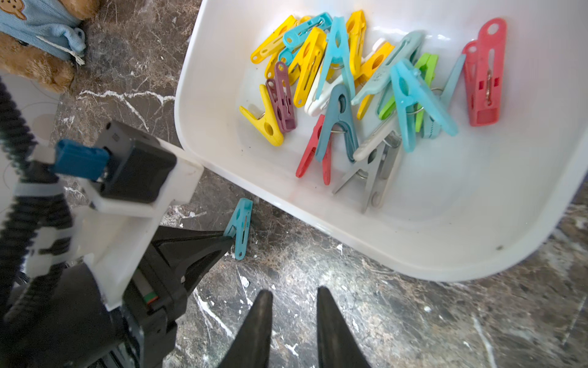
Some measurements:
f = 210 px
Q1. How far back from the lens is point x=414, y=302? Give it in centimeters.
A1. 15.6 centimeters

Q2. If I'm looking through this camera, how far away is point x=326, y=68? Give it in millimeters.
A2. 157 millimeters

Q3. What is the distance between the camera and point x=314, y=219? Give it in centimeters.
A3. 12.2 centimeters

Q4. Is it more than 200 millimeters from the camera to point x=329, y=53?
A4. no

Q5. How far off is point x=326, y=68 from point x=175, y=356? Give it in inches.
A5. 13.6 inches

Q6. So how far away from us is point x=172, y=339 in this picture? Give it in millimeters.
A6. 134 millimeters

